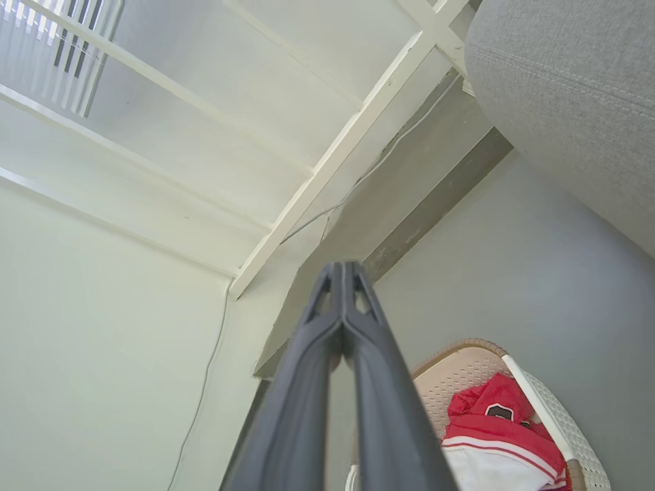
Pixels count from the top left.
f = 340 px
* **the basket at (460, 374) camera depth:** 43.9 centimetres
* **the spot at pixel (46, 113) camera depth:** 66.2 centimetres
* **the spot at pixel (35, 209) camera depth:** 77.5 centimetres
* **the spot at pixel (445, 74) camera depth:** 86.9 centimetres
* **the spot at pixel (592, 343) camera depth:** 40.6 centimetres
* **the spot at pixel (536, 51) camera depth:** 26.0 centimetres
